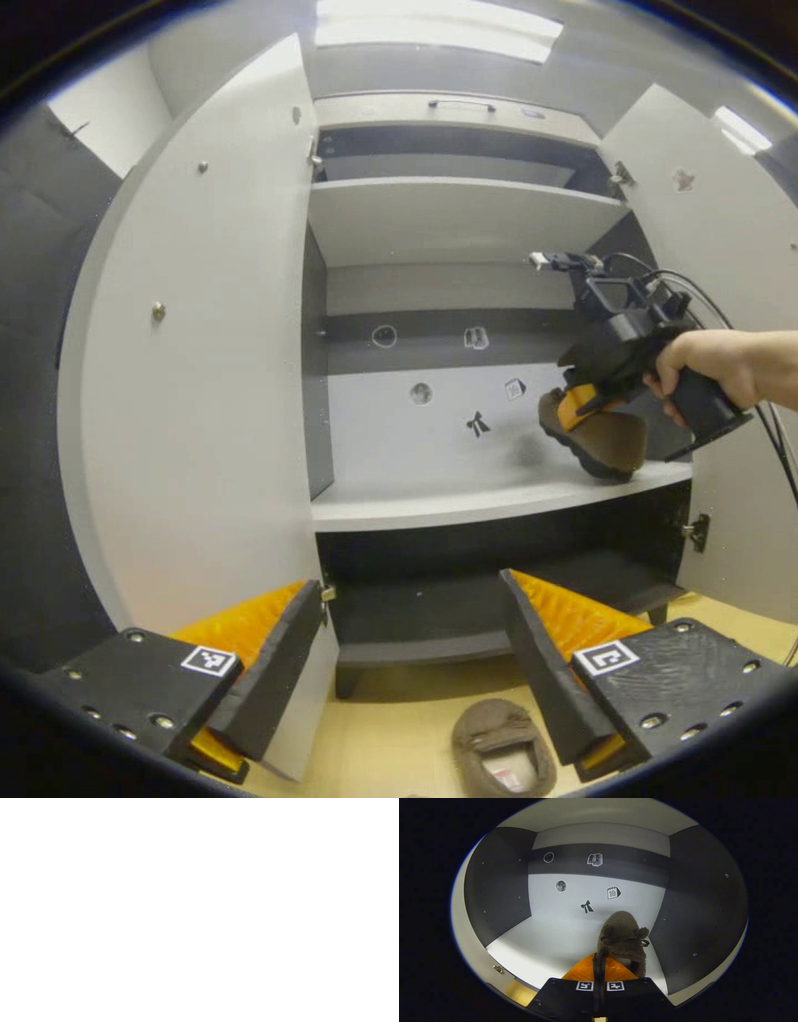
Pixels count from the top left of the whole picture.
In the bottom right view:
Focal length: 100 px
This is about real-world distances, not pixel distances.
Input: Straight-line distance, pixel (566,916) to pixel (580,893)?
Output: 0.117 meters.
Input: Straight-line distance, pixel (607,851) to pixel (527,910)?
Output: 0.395 meters.
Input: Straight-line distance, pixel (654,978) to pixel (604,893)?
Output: 0.305 meters.
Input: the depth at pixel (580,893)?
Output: 0.313 meters.
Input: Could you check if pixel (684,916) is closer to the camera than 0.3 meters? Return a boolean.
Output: True
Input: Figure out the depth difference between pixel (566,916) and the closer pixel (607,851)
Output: 0.111 meters.
